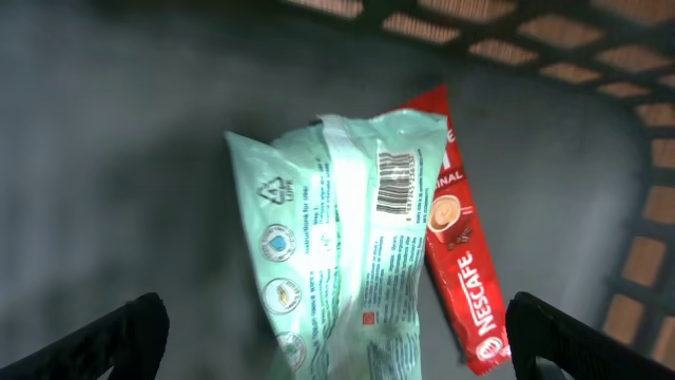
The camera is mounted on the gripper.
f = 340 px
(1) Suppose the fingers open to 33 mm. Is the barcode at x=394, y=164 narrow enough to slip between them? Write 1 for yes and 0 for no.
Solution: 1
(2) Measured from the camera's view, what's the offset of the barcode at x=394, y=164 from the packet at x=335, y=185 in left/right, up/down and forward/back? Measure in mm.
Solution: Right by 21 mm, up by 8 mm and forward by 9 mm.
